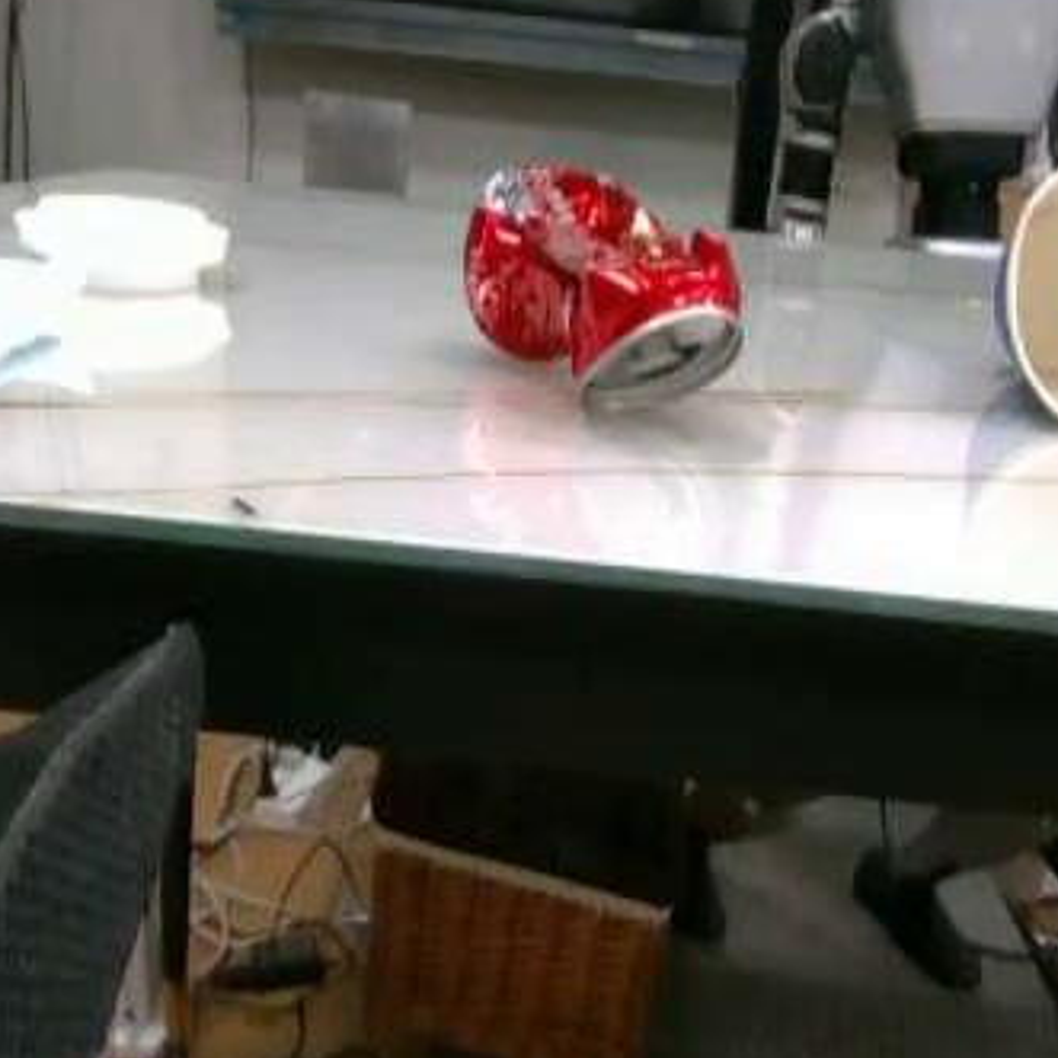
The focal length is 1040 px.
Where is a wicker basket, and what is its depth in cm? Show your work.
Position in the image: (529, 970)
Endpoints: (375, 928), (651, 1006)
Apparent size = √((651 - 375)² + (1006 - 928)²) = 287 px
Actual size ≈ 28.9 cm
Depth = focal length × actual size / apparent size = 1040 × 28.9 / 287 = 104.7 cm
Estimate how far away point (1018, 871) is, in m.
1.502
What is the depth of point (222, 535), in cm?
23.9
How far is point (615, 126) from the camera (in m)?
2.451
